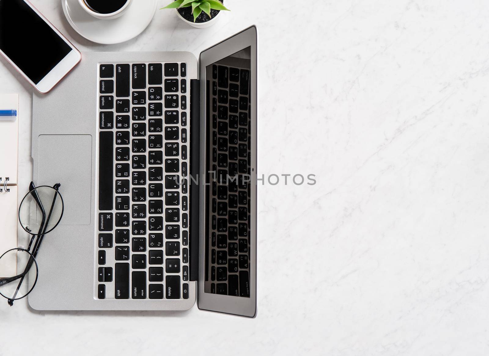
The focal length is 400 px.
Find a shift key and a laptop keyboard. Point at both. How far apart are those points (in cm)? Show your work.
Shift key: pixel (122, 281), depth ≈ 45.0 cm
Laptop keyboard: pixel (143, 181), depth ≈ 45.6 cm
Gap across the image ≈ 11.5 cm
Depth gap = 45.6 - 45.0 = 0.6 cm
Distance = sqrt(gap across the image^2 + depth gap^2) = sqrt(11.5^2 + 0.6^2) = 11.5 cm
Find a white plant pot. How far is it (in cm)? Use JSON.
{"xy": [200, 24], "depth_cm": 46.4}
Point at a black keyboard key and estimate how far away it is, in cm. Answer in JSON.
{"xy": [106, 170], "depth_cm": 45.8}
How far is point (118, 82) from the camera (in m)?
0.460
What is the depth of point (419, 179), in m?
0.504
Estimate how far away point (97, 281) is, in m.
0.452
